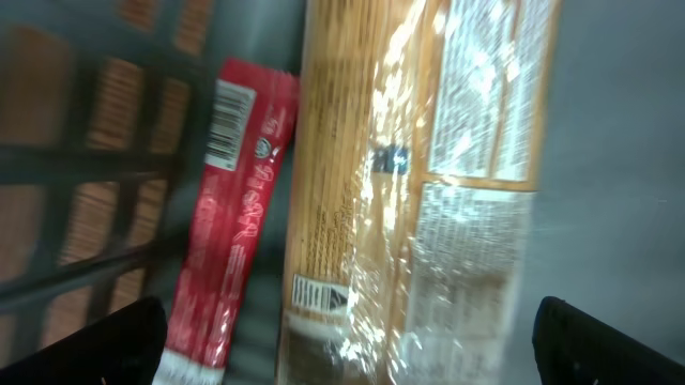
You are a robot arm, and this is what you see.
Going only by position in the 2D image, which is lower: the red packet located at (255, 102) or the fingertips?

the fingertips

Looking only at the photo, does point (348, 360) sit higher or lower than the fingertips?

lower

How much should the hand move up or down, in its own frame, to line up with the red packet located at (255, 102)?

4.4 cm up

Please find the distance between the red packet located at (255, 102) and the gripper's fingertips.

about 9.1 cm

